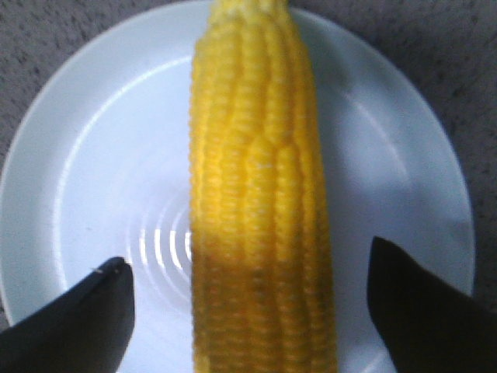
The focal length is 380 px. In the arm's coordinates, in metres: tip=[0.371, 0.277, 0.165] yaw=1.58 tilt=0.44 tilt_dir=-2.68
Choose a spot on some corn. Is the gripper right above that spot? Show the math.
Corn: at (265, 318)
Going straight down, the gripper lands at: (255, 282)
Error right in the picture ≈ 0.004 m
Error up in the picture ≈ -0.007 m
Picture right, in the arm's axes = (cos(yaw), sin(yaw)) = (cos(1.58), sin(1.58)) = (-0.009, 1.000)
Picture up, in the arm's axes = (-sin(yaw), cos(yaw)) = (-1.000, -0.009)
Move = error right × picture right + error up × picture up = 0.004 × (-0.009, 1.000) + (-0.007) × (-1.000, -0.009) = (0.007, 0.004) m
Target = tip + move = (0.371, 0.277) + (0.007, 0.004) = (0.378, 0.281) m
Distance to move = √(0.007² + 0.004²) = 0.008 m
Lined up (within 0.02 m)? 0.008 < 0.02, so yes
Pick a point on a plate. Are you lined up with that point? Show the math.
Plate: at (95, 179)
Going straight down, the gripper lands at: (255, 282)
Error right in the picture ≈ -0.079 m
Error up in the picture ≈ 0.035 m
Picture right, in the arm's axes = (cos(yaw), sin(yaw)) = (cos(1.58), sin(1.58)) = (-0.009, 1.000)
Picture up, in the arm's axes = (-sin(yaw), cos(yaw)) = (-1.000, -0.009)
Move = error right × picture right + error up × picture up = -0.079 × (-0.009, 1.000) + 0.035 × (-1.000, -0.009) = (-0.034, -0.079) m
Target = tip + move = (0.371, 0.277) + (-0.034, -0.079) = (0.337, 0.198) m
Distance to move = √((-0.034)² + (-0.079)²) = 0.086 m
Lined up (within 0.02 m)? 0.086 ≥ 0.02, so no
